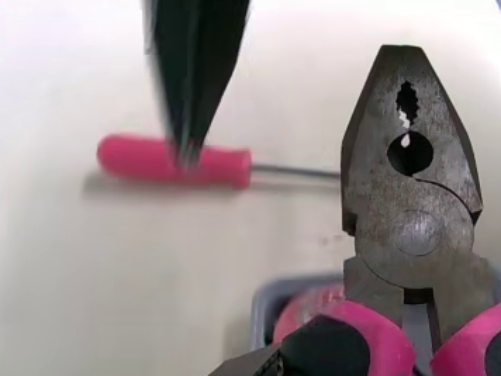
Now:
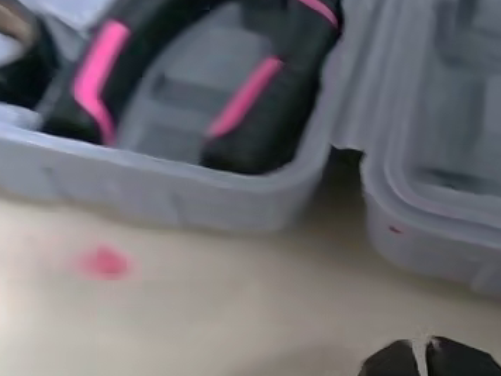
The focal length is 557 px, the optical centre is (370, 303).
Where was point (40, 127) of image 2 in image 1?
out of view
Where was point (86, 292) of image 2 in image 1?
out of view
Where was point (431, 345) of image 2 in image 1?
on the gripper
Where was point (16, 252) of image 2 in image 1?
out of view
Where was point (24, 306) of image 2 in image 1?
out of view
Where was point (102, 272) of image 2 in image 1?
out of view
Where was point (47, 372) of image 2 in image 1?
out of view
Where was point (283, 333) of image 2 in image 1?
out of view
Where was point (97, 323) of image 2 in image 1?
out of view
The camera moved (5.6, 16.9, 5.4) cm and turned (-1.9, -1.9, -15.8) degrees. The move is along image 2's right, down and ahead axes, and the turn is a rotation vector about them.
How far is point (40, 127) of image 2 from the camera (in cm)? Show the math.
In image 1: out of view, so can't triangulate
Depth by eye ≈ 11.2 cm
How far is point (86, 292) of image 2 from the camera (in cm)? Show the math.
In image 1: out of view, so can't triangulate
Depth by eye ≈ 11.0 cm
